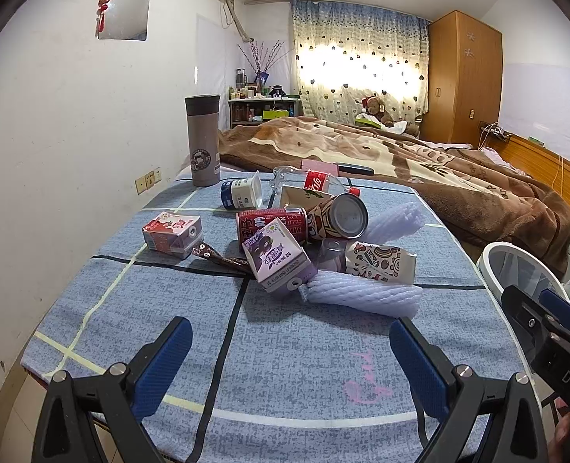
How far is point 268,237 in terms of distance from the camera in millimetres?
247

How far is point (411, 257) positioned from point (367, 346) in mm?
95

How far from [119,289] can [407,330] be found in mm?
289

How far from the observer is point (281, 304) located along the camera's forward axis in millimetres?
231

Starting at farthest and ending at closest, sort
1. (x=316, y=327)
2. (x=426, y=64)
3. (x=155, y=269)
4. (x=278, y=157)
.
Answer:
1. (x=426, y=64)
2. (x=278, y=157)
3. (x=155, y=269)
4. (x=316, y=327)

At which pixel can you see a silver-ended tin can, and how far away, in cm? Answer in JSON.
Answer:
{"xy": [342, 217], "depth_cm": 25.3}

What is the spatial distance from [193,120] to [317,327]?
43.4cm

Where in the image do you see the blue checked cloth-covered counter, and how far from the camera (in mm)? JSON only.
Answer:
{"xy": [332, 356], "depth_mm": 179}

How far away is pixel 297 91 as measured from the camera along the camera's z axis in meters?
2.33

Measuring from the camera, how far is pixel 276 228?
0.25 m

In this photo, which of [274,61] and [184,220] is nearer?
[184,220]

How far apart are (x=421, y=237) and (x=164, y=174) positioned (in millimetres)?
1547

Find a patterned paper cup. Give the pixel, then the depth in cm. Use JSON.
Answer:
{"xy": [381, 262], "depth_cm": 22.9}

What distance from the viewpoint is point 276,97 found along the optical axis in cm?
220.4

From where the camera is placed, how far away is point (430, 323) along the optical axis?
201 millimetres

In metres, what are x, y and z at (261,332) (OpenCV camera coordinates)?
(-0.021, 0.089, 0.200)

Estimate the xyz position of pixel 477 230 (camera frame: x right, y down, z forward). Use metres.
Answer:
(0.637, -0.018, 0.611)

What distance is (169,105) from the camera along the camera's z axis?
1.33 meters

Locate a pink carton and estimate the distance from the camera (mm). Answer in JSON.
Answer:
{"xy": [172, 234], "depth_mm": 269}

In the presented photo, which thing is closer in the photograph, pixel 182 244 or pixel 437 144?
pixel 182 244

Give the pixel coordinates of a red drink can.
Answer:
(290, 222)

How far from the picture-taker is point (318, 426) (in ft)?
0.41

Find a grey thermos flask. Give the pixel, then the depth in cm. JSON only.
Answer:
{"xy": [203, 140], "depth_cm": 44.9}
